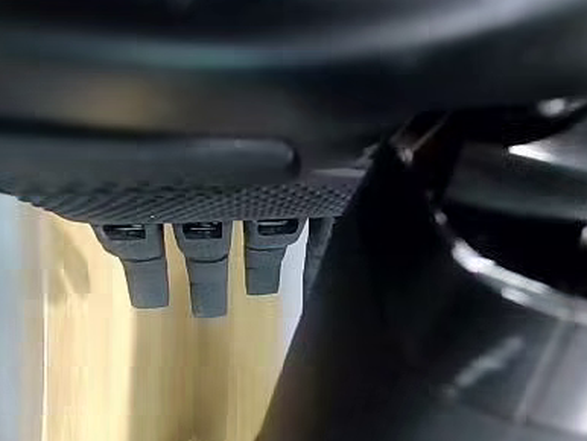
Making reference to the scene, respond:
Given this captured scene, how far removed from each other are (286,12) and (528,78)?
1.11 inches

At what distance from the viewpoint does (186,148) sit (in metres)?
0.062

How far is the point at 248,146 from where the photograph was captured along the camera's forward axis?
6.3 cm

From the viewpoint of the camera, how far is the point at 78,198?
0.077 m

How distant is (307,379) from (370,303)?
0.062 ft

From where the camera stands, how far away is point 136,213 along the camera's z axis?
0.091 meters

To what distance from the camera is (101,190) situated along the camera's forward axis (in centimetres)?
7.5

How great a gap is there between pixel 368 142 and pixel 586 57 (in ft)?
0.081

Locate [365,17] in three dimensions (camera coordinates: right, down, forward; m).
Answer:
(0.007, -0.021, 0.051)

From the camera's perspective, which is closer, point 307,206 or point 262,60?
point 262,60

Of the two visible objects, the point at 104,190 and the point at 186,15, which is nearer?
the point at 186,15

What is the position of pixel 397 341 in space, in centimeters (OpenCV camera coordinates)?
(1.3, 1.5, 5.6)

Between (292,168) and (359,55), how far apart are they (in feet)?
0.068

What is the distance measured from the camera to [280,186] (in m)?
0.081

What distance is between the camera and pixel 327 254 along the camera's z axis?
69 mm

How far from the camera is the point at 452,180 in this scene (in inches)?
2.19

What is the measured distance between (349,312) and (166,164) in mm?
32

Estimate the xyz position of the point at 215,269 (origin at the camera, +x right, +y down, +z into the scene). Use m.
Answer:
(-0.026, 0.016, 0.148)

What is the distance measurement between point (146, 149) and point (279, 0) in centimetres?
2.5

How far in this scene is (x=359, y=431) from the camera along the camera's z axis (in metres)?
0.062
